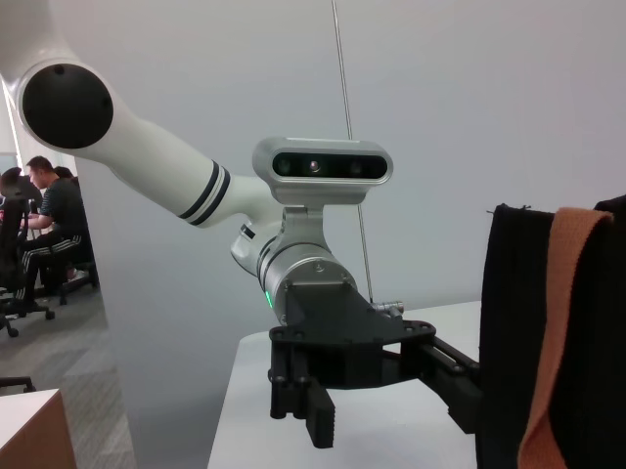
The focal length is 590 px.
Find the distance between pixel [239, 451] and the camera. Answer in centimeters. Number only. 49.5
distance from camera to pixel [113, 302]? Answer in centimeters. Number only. 84.9
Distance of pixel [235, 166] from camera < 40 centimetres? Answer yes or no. No.
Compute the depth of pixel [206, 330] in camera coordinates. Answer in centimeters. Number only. 86.0
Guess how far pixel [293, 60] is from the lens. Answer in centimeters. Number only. 79.6
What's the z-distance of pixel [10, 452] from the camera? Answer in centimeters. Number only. 107.0
